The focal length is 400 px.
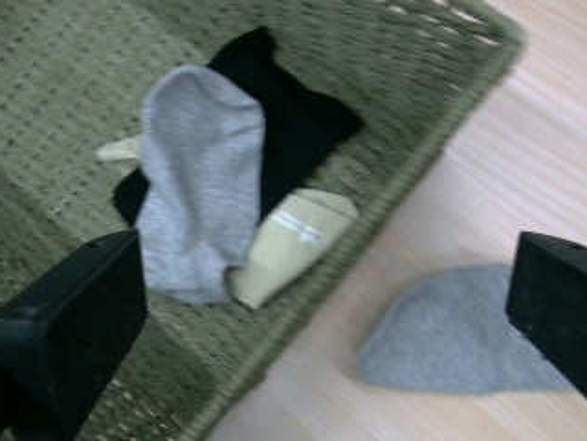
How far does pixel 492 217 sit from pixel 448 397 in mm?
115

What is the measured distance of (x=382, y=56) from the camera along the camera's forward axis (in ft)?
0.711

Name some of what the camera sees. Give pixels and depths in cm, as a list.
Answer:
- basket (59,140): 30.0 cm
- table (558,146): 25.5 cm

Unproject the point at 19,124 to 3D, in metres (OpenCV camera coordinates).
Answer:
(-0.214, -0.075, 0.306)

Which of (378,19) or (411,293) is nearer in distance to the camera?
(378,19)

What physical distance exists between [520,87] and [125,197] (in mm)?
261

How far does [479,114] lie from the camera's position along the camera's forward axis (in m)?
0.264

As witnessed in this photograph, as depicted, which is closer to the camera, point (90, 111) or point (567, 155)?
point (567, 155)

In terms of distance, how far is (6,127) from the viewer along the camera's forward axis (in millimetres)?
307

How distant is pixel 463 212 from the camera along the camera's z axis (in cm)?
25.7

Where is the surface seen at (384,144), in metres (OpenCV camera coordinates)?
(0.060, -0.050, 0.263)

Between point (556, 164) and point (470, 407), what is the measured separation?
0.161 m

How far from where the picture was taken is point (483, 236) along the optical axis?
25.4cm

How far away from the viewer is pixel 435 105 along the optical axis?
0.219 m

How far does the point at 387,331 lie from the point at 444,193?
0.096 m

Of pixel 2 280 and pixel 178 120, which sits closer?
pixel 178 120

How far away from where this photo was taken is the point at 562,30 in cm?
26.3

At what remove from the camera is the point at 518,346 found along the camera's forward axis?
241mm
